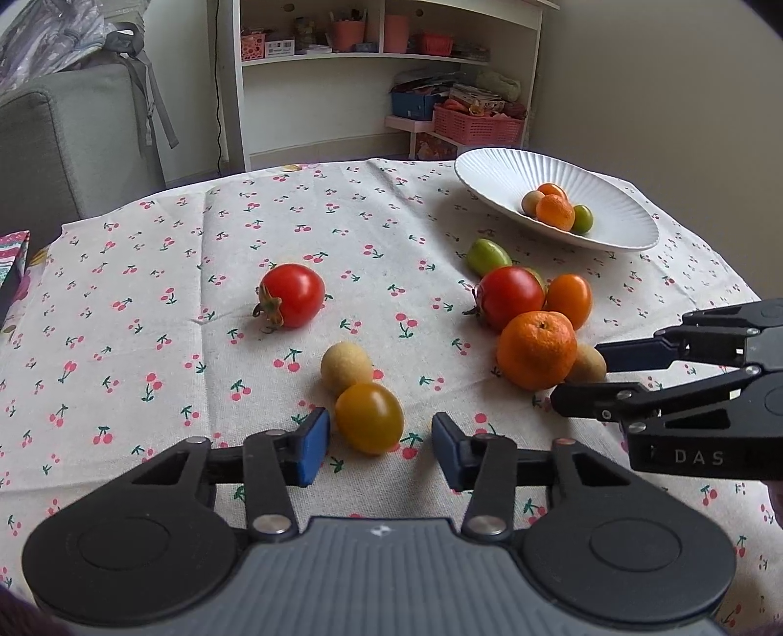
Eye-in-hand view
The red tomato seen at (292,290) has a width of 3.7 cm.
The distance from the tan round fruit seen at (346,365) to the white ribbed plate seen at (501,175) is 29.1 cm.
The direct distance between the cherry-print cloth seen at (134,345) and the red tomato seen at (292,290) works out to 11.1 cm.
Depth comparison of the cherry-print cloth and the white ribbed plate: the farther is the white ribbed plate.
